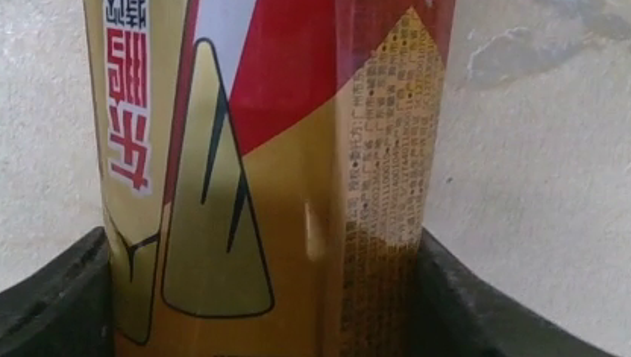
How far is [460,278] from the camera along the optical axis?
11.3 cm

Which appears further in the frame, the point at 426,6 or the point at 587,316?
the point at 587,316

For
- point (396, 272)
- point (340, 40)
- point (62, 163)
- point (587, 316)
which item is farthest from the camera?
point (587, 316)

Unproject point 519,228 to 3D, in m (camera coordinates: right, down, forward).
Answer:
(0.058, 0.014, 0.189)

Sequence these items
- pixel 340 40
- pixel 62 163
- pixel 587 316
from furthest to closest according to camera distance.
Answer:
pixel 587 316 → pixel 62 163 → pixel 340 40

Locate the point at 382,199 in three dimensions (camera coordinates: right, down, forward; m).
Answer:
(0.011, 0.003, 0.109)

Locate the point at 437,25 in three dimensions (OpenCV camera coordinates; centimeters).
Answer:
(2.1, -2.6, 11.0)

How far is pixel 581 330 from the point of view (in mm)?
201

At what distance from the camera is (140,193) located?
106 millimetres

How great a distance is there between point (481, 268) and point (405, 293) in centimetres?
7.6

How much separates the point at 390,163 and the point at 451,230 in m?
0.08

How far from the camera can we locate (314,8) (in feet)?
0.31

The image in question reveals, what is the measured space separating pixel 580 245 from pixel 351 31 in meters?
0.13

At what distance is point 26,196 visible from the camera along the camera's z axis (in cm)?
16.3

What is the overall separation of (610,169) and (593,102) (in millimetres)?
21

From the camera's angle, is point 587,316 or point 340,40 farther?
point 587,316

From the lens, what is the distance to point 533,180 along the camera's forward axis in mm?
187

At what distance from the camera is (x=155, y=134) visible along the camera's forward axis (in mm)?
101

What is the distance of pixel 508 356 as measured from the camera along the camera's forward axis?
0.275 ft

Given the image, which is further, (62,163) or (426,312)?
(62,163)

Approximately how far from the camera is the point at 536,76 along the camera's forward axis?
0.18m

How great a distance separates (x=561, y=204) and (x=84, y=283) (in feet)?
0.44
